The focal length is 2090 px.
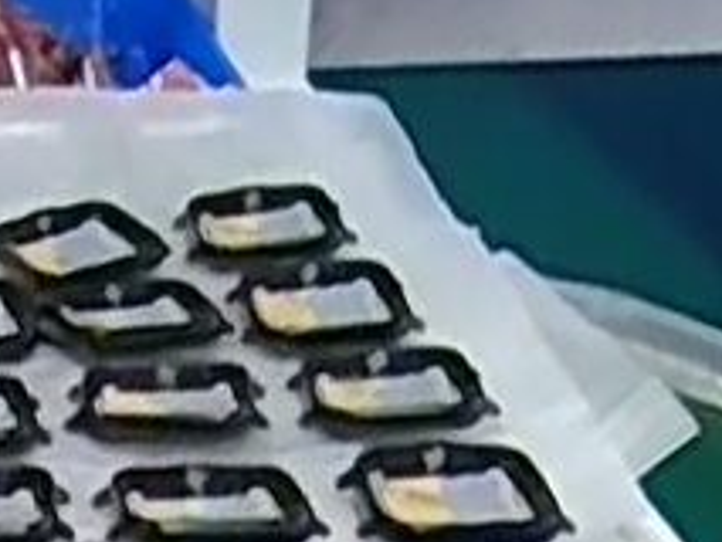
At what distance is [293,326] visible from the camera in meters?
0.555

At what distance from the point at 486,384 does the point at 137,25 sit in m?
0.362

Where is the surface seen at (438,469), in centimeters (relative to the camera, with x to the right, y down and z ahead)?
(1.8, 4.6, 49.5)

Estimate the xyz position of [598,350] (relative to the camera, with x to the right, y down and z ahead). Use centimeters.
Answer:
(6.1, 2.1, 55.6)

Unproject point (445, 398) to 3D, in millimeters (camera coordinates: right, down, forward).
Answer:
(21, 32, 529)

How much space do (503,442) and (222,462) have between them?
0.068 m

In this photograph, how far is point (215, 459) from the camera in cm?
49.6

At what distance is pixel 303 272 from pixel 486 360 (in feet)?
0.200

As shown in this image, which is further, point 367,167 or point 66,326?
point 367,167

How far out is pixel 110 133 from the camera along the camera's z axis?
0.672 m

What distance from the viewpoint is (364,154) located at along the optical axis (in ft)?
2.149

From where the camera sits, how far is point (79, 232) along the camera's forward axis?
1.925 feet

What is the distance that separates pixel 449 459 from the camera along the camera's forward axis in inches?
19.71

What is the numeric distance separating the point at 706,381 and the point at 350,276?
130 mm

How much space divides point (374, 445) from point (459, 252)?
0.355 feet

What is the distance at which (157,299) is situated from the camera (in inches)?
22.20

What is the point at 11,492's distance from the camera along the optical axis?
477 millimetres

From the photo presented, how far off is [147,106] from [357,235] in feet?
0.431

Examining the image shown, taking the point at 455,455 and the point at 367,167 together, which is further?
the point at 367,167

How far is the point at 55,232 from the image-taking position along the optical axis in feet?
1.929
